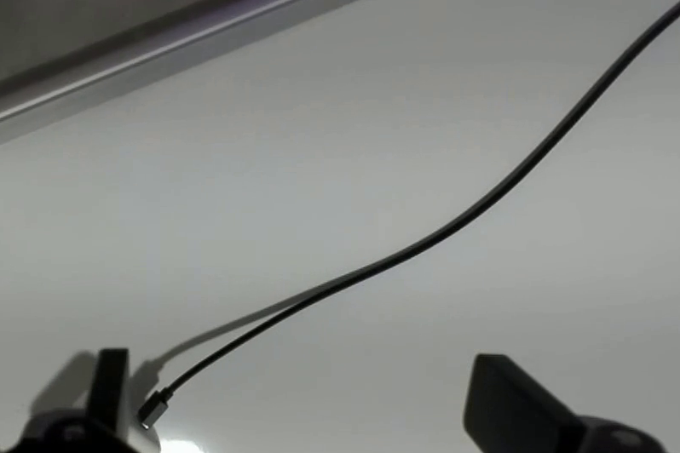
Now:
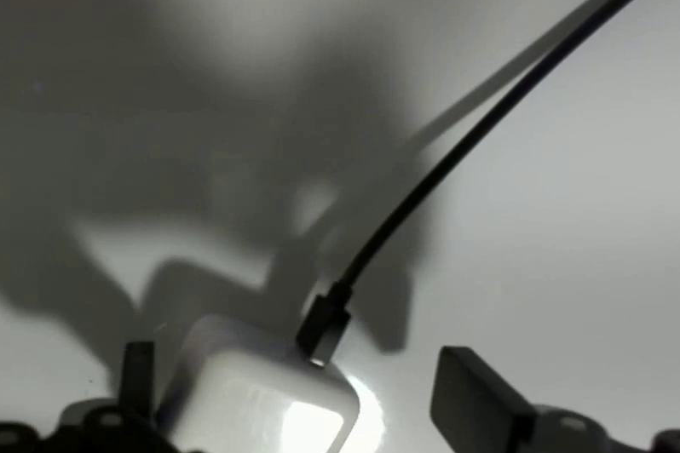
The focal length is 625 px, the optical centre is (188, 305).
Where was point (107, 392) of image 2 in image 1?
[28, 413]
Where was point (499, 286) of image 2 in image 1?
[250, 411]
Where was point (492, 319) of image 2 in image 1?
[243, 428]
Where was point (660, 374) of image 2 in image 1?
out of view
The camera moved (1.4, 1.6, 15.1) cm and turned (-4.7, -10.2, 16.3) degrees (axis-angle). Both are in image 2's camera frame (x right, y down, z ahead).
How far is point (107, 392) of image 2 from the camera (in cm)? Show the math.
In image 1: (28, 413)
Lens distortion: small
With the camera's turn undone = (28, 413) rotated by (4.7, 10.2, -16.3) degrees = (170, 383)
Parallax in x = 170 - 107 = 63 px
Pixels from centre = 170 - 188 = -18 px
Depth = (focal length · move right - pixels from centre · move ahead) / parallax = (625 · 1.4 - (-18) · 15.1) / 63 = (875 - (-271.8)) / 63 = 1146.8 / 63 = 18.2 cm
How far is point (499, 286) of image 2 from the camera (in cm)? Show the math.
In image 1: (250, 411)
Lens distortion: small
With the camera's turn undone = (250, 411) rotated by (4.7, 10.2, -16.3) degrees = (384, 324)
Parallax in x = 384 - 499 = -115 px
Pixels from centre = 384 - 188 = 196 px
Depth = (focal length · move right - pixels from centre · move ahead) / parallax = (625 · 1.4 - 196 · 15.1) / (-115) = (875 - 2959.6) / (-115) = -2084.6 / (-115) = 18.1 cm
